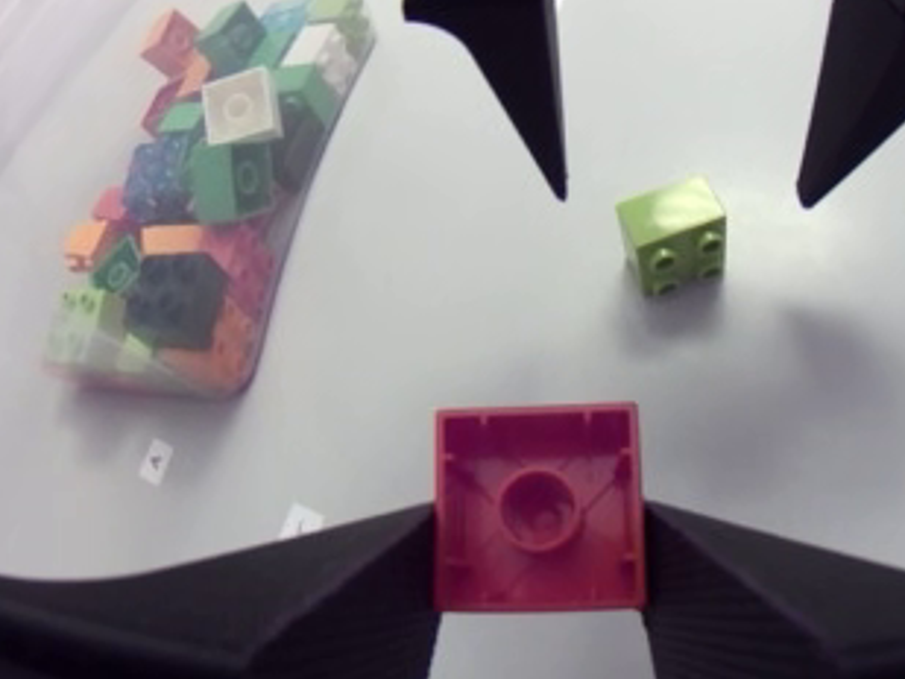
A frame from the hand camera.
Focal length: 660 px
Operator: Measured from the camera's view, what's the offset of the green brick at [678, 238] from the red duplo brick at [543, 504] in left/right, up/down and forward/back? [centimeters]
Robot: 4.3 cm to the right, then 5.8 cm up, then 10.2 cm forward.
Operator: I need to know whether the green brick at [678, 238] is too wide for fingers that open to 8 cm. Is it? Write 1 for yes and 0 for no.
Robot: 0
